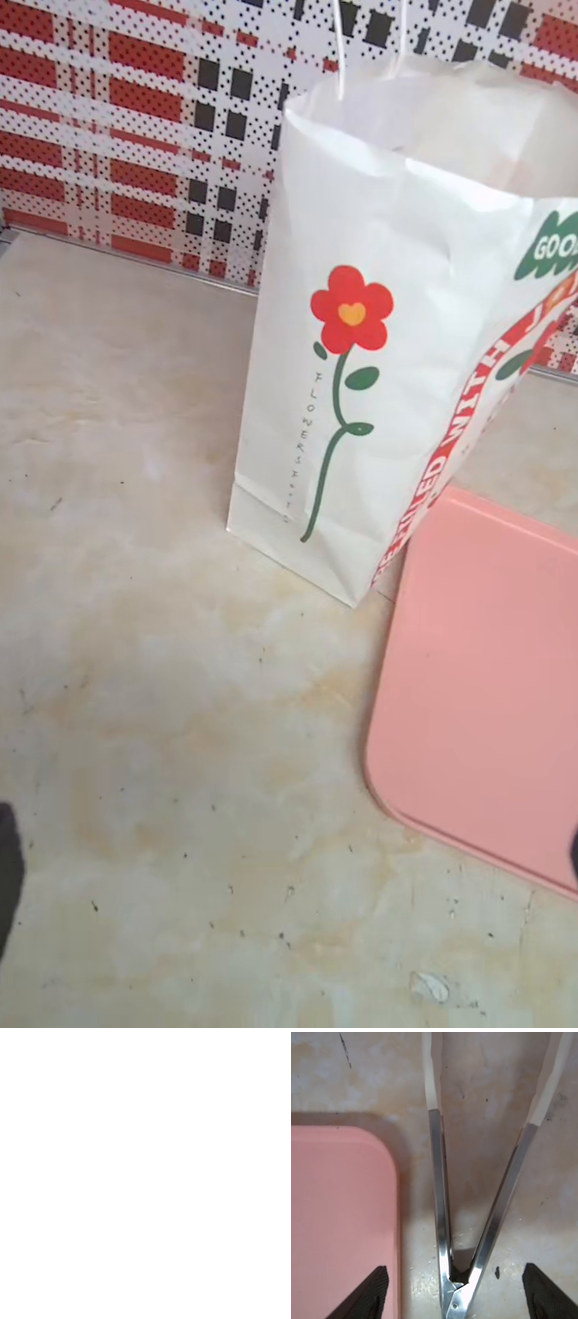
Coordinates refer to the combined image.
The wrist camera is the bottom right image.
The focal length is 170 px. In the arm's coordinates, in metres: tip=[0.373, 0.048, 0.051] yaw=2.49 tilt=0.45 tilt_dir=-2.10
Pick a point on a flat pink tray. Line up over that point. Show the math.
Flat pink tray: pixel (299, 1216)
Where the gripper would land: (454, 1248)
Gap right in the picture ≈ -0.124 m
Gap up in the picture ≈ 0.022 m
Picture right, in the arm's axes = (cos(yaw), sin(yaw)) = (cos(2.49), sin(2.49)) = (-0.795, 0.606)
Picture up, in the arm's axes = (-sin(yaw), cos(yaw)) = (-0.606, -0.795)
Move = gap right × picture right + gap up × picture up = -0.124 × (-0.795, 0.606) + 0.022 × (-0.606, -0.795) = (0.085, -0.093) m
Target = tip + move = (0.373, 0.048) + (0.085, -0.093) = (0.458, -0.045) m
Length of the move = √(0.085² + (-0.093)²) = 0.126 m
Lined up to begin with (within 0.02 m)? 0.126 ≥ 0.02, so no
